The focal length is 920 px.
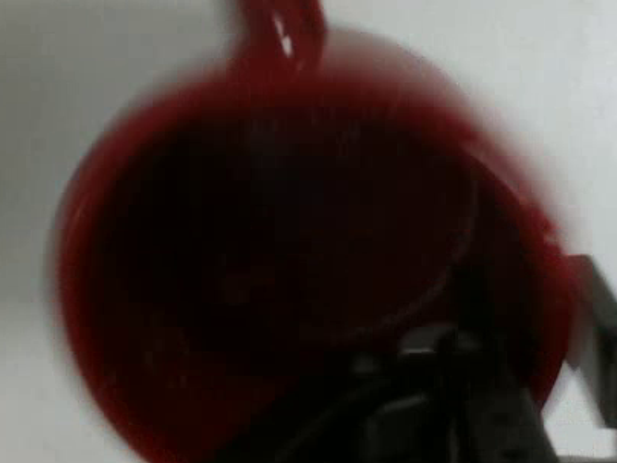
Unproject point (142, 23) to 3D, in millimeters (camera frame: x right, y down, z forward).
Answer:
(-44, -56, 251)

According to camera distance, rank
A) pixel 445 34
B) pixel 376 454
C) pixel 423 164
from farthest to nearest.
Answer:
1. pixel 445 34
2. pixel 423 164
3. pixel 376 454

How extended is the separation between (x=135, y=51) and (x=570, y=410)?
0.166 metres

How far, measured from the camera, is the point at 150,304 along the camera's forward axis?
8.07 inches

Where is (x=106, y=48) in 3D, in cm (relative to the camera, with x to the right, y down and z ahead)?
(-5.4, -5.0, 25.3)

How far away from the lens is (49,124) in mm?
259

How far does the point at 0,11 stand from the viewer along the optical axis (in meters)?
0.251

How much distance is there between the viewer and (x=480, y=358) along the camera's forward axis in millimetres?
141

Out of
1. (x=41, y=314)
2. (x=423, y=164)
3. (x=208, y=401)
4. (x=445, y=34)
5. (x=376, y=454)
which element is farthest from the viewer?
(x=41, y=314)

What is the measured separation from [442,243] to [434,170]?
19mm

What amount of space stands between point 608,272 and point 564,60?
64 mm

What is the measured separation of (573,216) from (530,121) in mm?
31

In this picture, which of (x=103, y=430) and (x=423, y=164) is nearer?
(x=423, y=164)

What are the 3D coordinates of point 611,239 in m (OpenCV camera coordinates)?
(0.088, 0.002, 0.265)

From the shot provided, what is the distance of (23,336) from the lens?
278mm

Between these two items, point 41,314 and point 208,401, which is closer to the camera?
point 208,401

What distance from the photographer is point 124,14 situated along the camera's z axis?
25.0 centimetres

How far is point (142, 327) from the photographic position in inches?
7.83

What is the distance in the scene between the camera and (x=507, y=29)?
0.815ft

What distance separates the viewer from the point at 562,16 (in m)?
0.247

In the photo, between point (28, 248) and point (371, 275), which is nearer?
point (371, 275)

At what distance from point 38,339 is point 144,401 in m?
0.101

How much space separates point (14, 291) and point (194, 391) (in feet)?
0.310
